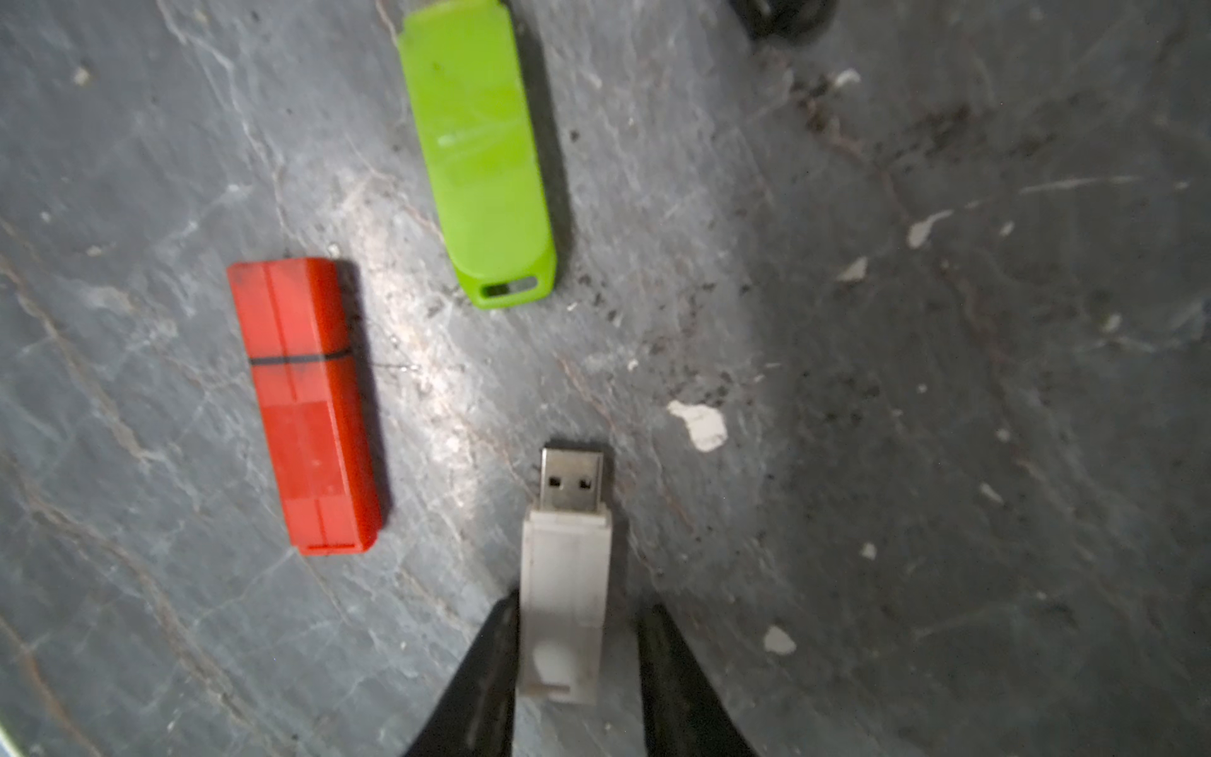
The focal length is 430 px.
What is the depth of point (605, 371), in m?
0.09
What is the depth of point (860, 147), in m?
0.07
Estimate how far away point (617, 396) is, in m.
0.09
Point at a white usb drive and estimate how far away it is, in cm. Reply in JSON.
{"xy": [566, 590], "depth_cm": 8.7}
